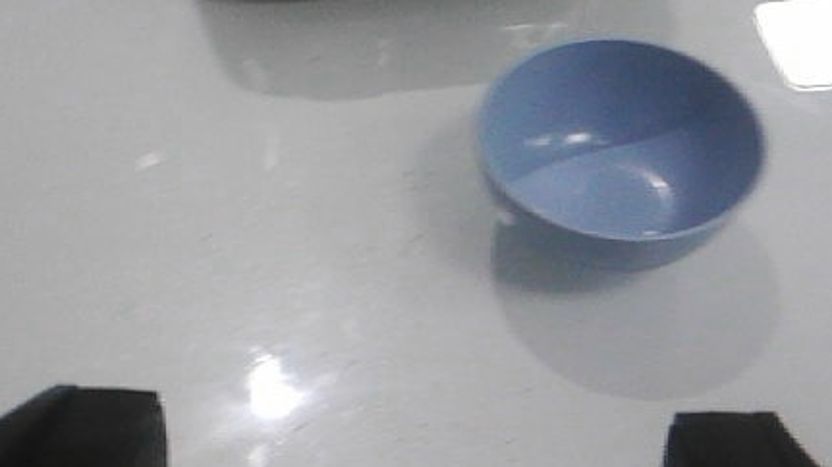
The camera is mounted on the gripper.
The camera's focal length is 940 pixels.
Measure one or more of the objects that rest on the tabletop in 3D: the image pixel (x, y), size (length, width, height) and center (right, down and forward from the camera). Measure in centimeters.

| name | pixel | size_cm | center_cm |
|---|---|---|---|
| blue bowl | [632, 153] | [13.5, 12.7, 5.8] | [9.8, -2.9, 46.1] |

